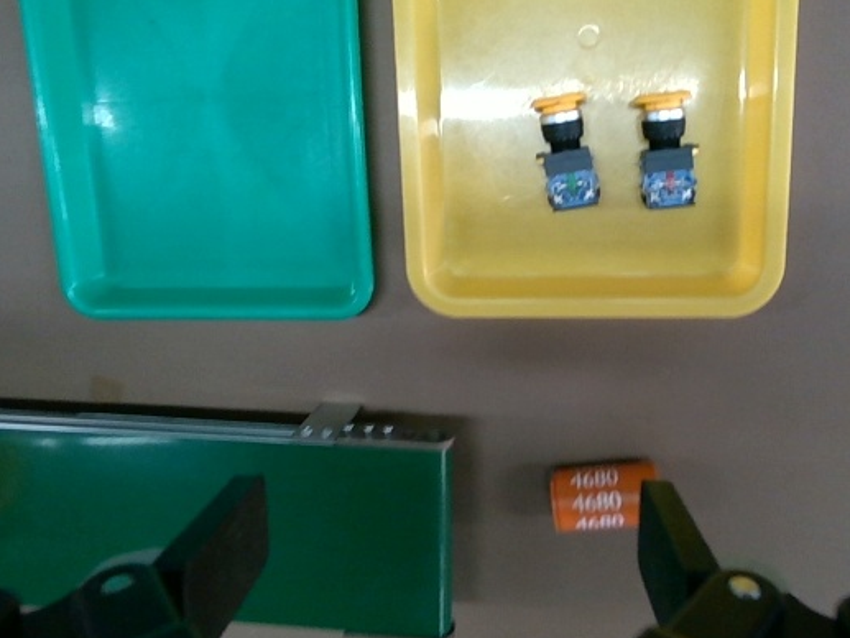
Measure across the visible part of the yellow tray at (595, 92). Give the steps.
True size ~ 26.3 cm
Opposite edges: (400, 92), (791, 92)
Size in the image = 791 - 400 = 391 px
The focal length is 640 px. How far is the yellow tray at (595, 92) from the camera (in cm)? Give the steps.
Distance = focal length * true size / size in the image = 640 * 26.3 / 391 = 43.0 cm
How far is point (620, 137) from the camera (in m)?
0.456
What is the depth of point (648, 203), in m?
0.439
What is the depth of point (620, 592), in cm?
51.7
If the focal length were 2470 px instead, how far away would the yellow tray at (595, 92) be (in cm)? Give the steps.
Distance = focal length * true size / size in the image = 2470 * 26.3 / 391 = 166.1 cm
